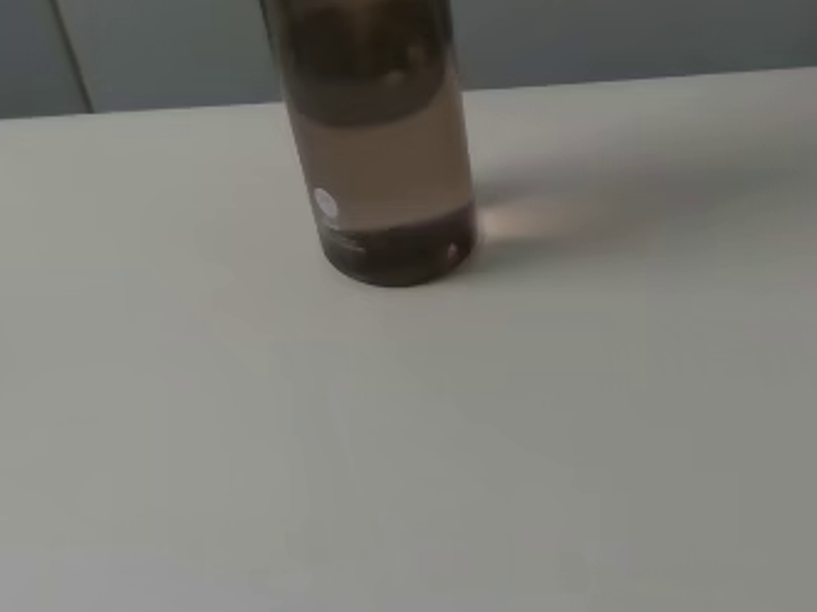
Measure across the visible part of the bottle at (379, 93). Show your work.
Real size ≈ 5.1 cm
Edges: (287, 106), (456, 84)
Apparent size = √((456 − 287)² + (106 − 84)²) = 170 px
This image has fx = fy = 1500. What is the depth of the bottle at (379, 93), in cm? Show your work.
Depth = focal length × real size / apparent size = 1500 × 5.1 / 170 = 45.0 cm
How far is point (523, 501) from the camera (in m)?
0.417
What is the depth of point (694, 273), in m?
0.486
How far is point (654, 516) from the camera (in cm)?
41.1
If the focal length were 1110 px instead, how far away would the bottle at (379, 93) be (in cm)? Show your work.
Depth = focal length × real size / apparent size = 1110 × 5.1 / 170 = 33.3 cm
